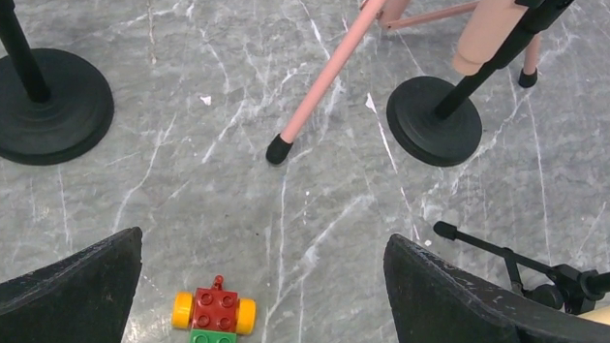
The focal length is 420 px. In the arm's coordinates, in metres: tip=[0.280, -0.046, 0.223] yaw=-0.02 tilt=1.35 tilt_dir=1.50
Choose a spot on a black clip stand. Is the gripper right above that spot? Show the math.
Black clip stand: pixel (42, 102)
Spot straight below the gripper: (218, 319)
Error right in the image ≈ -0.165 m
Error up in the image ≈ 0.174 m
Image right, in the arm's axes = (cos(yaw), sin(yaw)) = (cos(-0.02), sin(-0.02)) = (1.000, -0.020)
Image up, in the arm's axes = (-sin(yaw), cos(yaw)) = (0.020, 1.000)
Move = error right · image right + error up · image up = -0.165 · (1.000, -0.020) + 0.174 · (0.020, 1.000) = (-0.162, 0.177) m
Target = tip + move = (0.280, -0.046) + (-0.162, 0.177) = (0.118, 0.131) m
Length of the move = √((-0.162)² + 0.177²) = 0.240 m
Lined up (within 0.02 m)? 0.240 ≥ 0.02, so no
